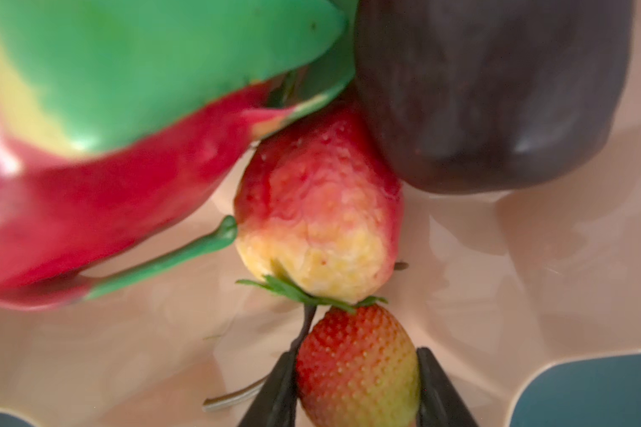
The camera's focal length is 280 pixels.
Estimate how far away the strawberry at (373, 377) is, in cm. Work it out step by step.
Physical size ~ 3.6 cm
Edges: (297, 381), (418, 375)
Size in the image = sqrt((418 - 297)**2 + (381 - 375)**2) = 121 px
Depth = focal length * physical size / size in the image = 280 * 3.6 / 121 = 8.3 cm
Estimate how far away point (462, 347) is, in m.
0.100
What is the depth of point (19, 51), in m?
0.036
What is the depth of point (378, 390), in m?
0.079
